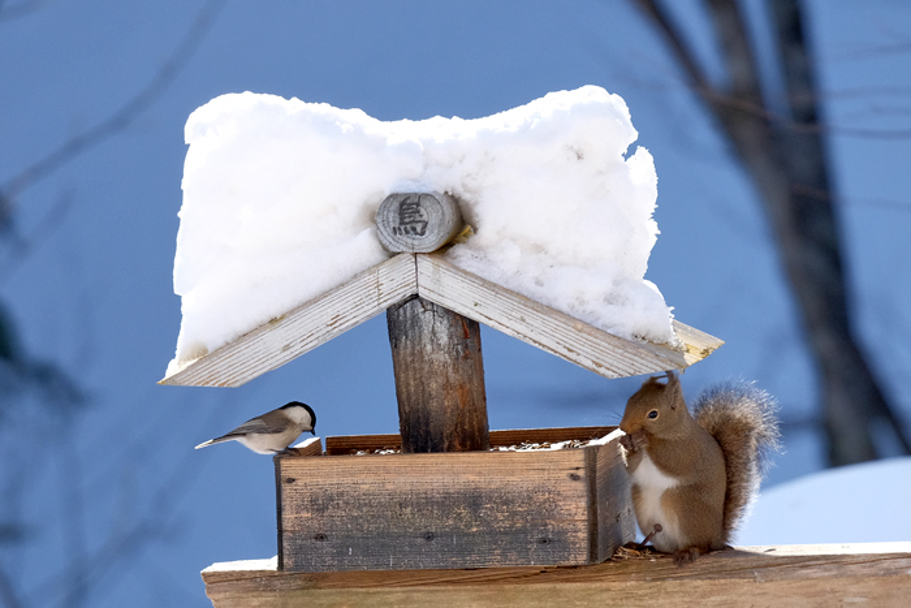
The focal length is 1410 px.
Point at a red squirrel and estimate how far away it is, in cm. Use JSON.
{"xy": [695, 461], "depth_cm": 139.5}
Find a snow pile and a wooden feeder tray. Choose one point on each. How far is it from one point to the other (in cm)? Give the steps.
Snow pile: pixel (352, 160), depth ≈ 129.3 cm
Wooden feeder tray: pixel (452, 503), depth ≈ 130.0 cm
Difference in the image plane ≈ 32.8 cm
Depth difference = 130.0 − 129.3 = 0.7 cm
Total distance = √(difference in the image plane² + depth difference²) = √(32.8² + 0.7²) = 32.8 cm
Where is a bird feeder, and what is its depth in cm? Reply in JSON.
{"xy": [443, 419], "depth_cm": 136.9}
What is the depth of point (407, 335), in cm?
136.8
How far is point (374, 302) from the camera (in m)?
1.281
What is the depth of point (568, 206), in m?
1.285
